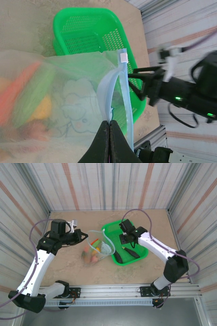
hey which is further back, the spot at pixel x=208, y=81 or the yellow fruit @ x=44, y=108
yellow fruit @ x=44, y=108
What is the Euclidean distance between the orange carrot @ x=16, y=93 and the spot at pixel x=18, y=132 in cm? Leave out the unit.
8.4
Would the spot at pixel x=162, y=8 be farther from the viewpoint than the orange carrot @ x=16, y=93? Answer yes or no.
yes
Has the spot at pixel x=38, y=25 got more than 80 cm of space between it and the camera? Answer yes or no.
no
From where the camera is, is the spot at pixel x=44, y=149 the more distant one compared to the spot at pixel x=4, y=119? Answer yes or no.
yes
Judging from the image, how far is the green cucumber @ x=33, y=93 from the yellow fruit @ x=44, y=108 in cm? Leave out the unit.
4.3
Checking: how far is the green cucumber @ x=33, y=93 from my camera right now in cm? Leave out the unit.
30.2
What's the length of the vector from the spot at pixel x=162, y=8 to the spot at pixel x=32, y=111 in cm? Leave out the unit.
85.7
